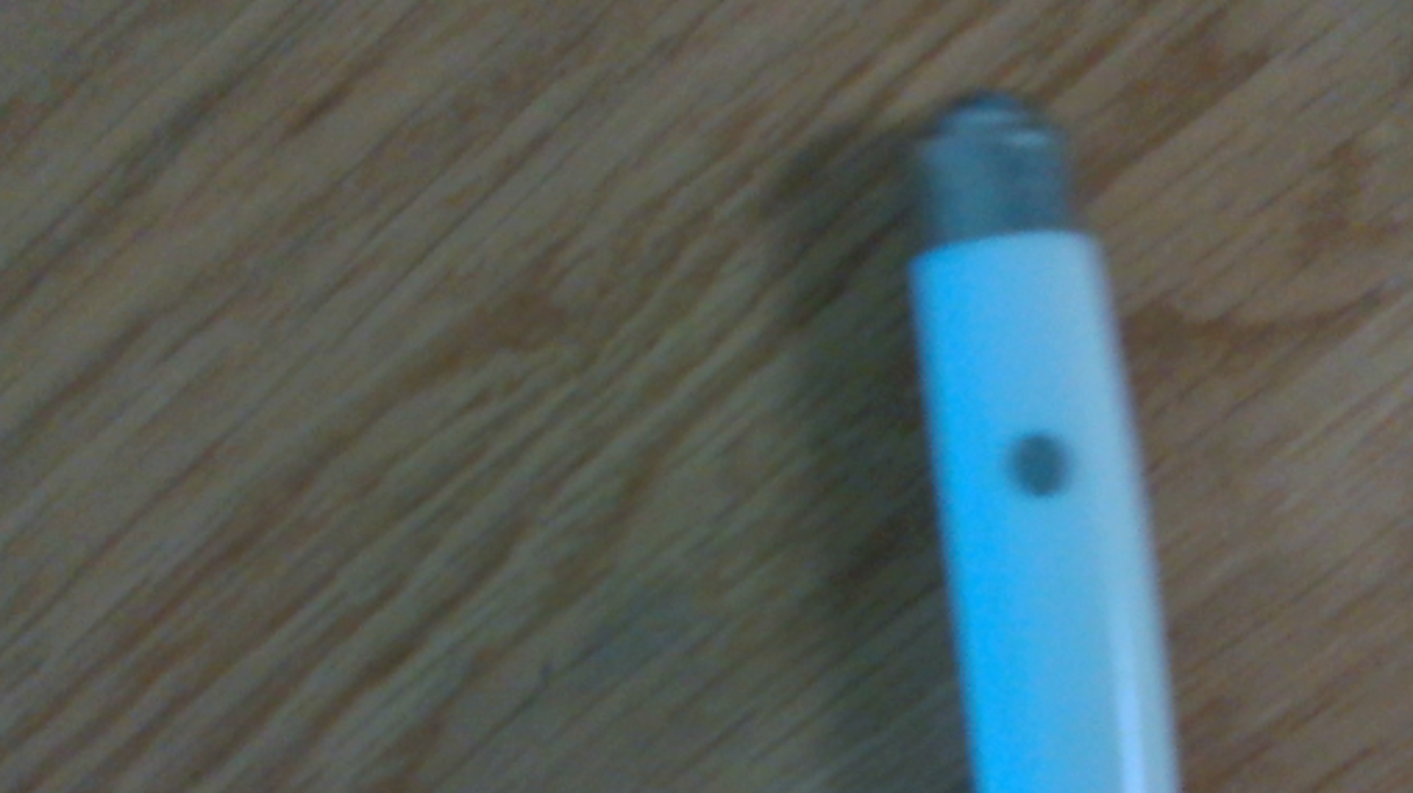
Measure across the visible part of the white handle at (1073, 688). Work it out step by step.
True span ≈ 1.7 cm
Endpoints: (963, 702), (1170, 677)
Span in pixels = √((1170 - 963)² + (702 - 677)²) = 209 px
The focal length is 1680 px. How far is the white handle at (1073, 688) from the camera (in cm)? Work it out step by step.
Distance from the camera = focal length × true span / span in pixels = 1680 × 1.7 / 209 = 13.7 cm
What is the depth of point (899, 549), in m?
0.153
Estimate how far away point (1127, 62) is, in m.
0.155
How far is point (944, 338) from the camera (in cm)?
13.9
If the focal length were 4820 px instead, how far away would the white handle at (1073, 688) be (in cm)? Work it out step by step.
Distance from the camera = focal length × true span / span in pixels = 4820 × 1.7 / 209 = 39.2 cm
